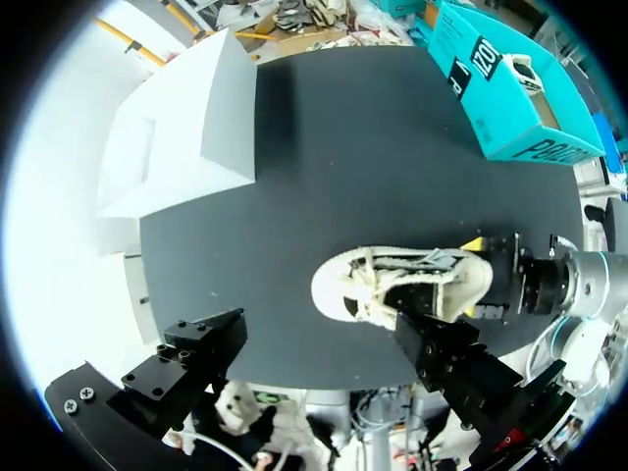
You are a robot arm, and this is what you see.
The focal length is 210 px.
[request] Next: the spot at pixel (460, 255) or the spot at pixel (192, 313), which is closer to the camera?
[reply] spot at pixel (460, 255)
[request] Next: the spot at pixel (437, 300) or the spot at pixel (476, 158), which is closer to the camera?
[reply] spot at pixel (437, 300)
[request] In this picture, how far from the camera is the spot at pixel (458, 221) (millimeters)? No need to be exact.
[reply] 273
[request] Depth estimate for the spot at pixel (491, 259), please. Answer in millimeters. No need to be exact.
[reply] 261
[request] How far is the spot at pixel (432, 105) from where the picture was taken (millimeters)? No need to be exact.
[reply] 270
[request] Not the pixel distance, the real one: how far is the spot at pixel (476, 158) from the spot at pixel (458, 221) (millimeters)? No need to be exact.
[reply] 123
